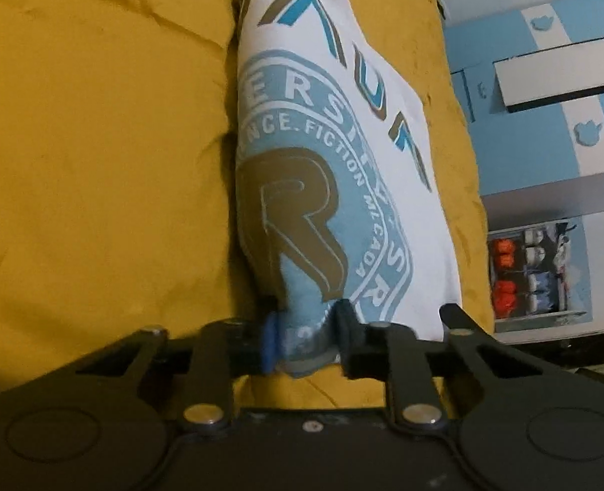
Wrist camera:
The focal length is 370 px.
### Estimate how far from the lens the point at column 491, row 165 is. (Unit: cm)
That's 162.5 cm.

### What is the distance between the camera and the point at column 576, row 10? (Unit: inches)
Close to 56.3 in.

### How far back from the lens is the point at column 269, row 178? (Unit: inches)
Approximately 5.5 in.

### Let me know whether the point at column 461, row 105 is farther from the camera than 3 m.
nope

